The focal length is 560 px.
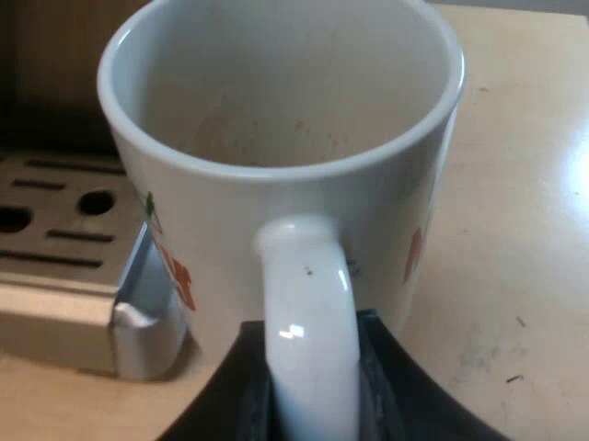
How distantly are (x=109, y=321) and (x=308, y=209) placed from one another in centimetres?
17.6

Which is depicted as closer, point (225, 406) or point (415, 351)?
point (225, 406)

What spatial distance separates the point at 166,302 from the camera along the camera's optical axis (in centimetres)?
26.7

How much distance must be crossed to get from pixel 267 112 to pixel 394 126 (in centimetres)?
4.1

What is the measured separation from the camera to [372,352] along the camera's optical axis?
0.092 m

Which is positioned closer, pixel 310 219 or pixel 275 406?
pixel 275 406

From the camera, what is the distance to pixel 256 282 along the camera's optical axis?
12.7 cm

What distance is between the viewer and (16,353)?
0.284 metres

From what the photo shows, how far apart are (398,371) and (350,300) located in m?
0.019

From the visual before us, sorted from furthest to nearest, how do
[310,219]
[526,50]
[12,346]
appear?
[526,50], [12,346], [310,219]

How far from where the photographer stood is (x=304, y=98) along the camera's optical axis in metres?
0.177

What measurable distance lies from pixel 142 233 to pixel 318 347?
21.3 centimetres

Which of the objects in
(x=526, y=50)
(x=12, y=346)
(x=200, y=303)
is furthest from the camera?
(x=526, y=50)

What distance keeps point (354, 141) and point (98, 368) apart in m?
0.183

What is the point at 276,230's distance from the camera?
11.1 cm

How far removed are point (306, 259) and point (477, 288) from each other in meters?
0.258

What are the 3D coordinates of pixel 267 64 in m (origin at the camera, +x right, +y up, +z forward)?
(-0.011, 0.050, 0.168)

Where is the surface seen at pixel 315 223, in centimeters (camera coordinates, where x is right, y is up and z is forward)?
(0.2, 0.1, 11.2)

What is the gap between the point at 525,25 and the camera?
21.07 inches

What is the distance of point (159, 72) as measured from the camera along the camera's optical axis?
147 millimetres

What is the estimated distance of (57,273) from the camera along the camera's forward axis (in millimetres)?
268

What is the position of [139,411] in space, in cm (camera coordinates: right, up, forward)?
(-8.2, -9.1, 28.5)

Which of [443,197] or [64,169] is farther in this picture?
[443,197]
